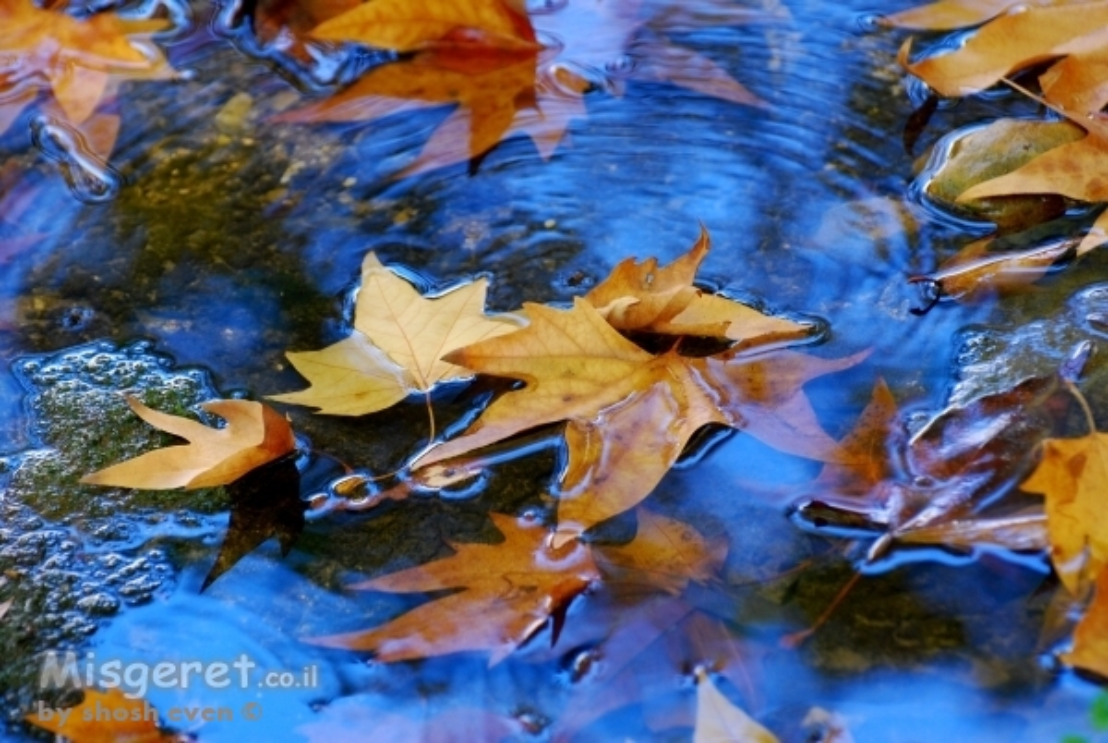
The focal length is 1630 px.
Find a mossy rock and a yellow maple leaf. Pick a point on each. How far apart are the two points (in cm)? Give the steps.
Mossy rock: at (996, 163), depth ~ 73.7 cm
Yellow maple leaf: at (394, 344), depth ~ 67.5 cm
Difference across the image ~ 27.9 cm
Depth difference = 73.7 - 67.5 = 6.2 cm
Straight-line distance = sqrt(difference across the image**2 + depth difference**2) = sqrt(27.9**2 + 6.2**2) = 28.6 cm
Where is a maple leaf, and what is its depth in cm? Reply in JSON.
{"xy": [632, 405], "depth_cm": 64.0}
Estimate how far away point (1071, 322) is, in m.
0.67
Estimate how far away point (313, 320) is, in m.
0.71
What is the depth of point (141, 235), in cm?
75.5
